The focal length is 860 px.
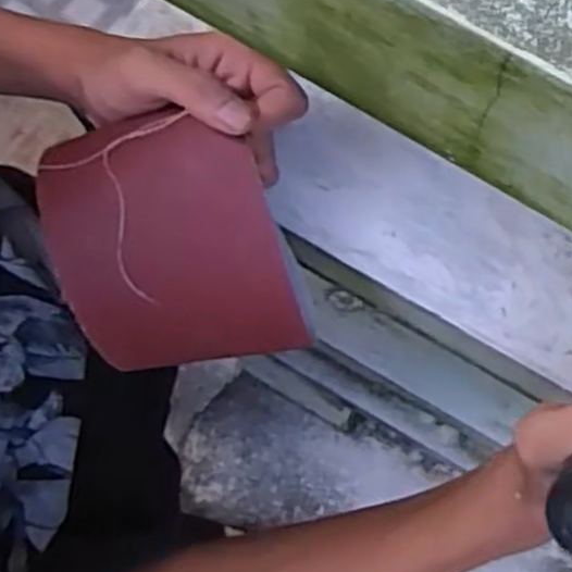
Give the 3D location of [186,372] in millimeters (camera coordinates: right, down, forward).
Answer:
(-178, 157, 1627)

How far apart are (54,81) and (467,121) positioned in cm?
27.6

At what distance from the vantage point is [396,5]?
0.198 m

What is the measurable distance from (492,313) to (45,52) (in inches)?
10.36

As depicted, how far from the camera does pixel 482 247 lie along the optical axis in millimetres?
462

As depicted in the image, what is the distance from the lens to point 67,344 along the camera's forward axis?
1.740 ft

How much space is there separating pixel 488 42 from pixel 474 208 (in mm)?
284

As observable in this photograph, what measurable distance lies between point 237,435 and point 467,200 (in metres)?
1.133

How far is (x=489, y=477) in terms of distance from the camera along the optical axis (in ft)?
1.220

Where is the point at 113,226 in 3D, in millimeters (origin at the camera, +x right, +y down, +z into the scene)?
(-77, -27, 407)

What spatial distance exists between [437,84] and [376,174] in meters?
0.257

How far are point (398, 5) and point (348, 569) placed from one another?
284 millimetres

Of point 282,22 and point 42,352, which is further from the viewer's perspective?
point 42,352

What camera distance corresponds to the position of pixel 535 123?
0.208m

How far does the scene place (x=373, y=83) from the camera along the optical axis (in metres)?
0.242

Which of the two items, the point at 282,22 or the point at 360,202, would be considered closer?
the point at 282,22

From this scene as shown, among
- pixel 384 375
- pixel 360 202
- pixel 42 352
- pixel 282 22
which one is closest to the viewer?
pixel 282 22

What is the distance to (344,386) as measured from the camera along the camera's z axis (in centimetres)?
101.5

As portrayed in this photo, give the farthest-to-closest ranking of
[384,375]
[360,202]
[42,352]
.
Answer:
[384,375] > [42,352] > [360,202]

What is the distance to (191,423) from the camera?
5.180 feet

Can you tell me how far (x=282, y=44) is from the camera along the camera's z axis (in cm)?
25.6

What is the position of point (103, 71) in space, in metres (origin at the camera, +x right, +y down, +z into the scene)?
(-0.084, -0.100, 0.413)
